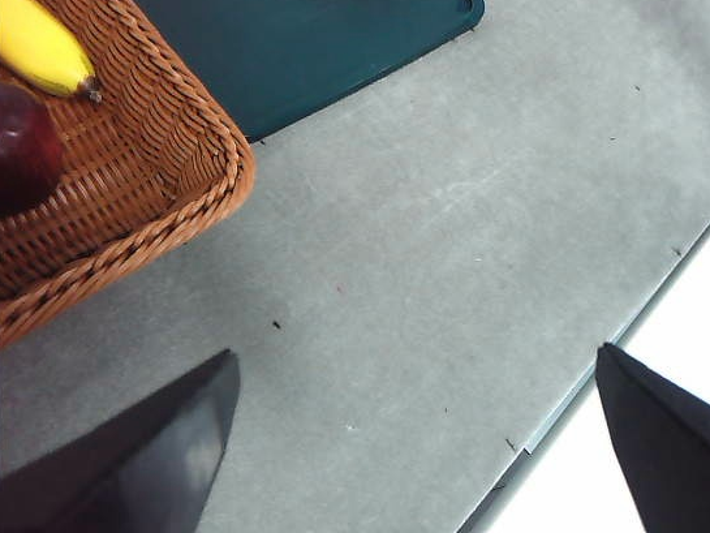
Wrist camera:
Q: Please give the horizontal and the vertical move that line up the jaws with the plum.
Options: 18.4cm left / 0.6cm up | 18.4cm right / 0.6cm up
A: 18.4cm left / 0.6cm up
Q: How far ahead, along the approach direction, is the banana from the gripper fingers?
Options: 12.7cm | 22.0cm | 7.4cm | 37.9cm
A: 22.0cm
Q: Is 20cm more than the distance from the fingertips to the basket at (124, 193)?
Options: Yes | No
A: No
Q: What side-to-side motion aligns the claw with the tray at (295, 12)?
Options: 9.3cm left | 9.3cm right
A: 9.3cm left
Q: Left or right of the claw is the banana?
Options: left | right
A: left
Q: Along the gripper's pointing direction, how far is the fingertip plane from the plum?
Options: 33.2cm | 7.9cm | 16.2cm | 3.8cm
A: 16.2cm
